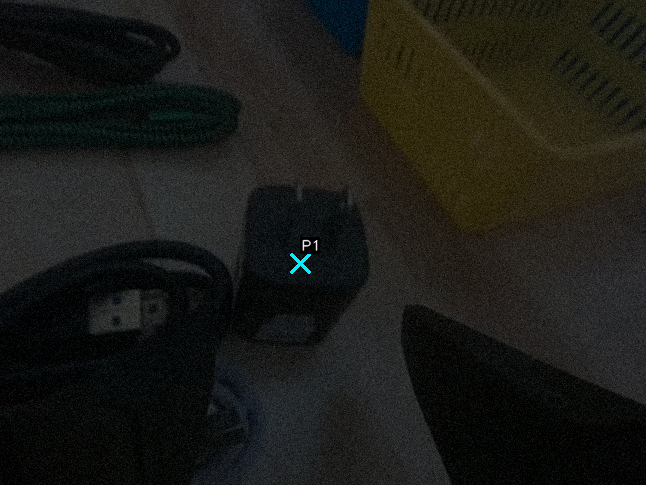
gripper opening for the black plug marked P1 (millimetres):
35
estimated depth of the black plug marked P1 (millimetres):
113
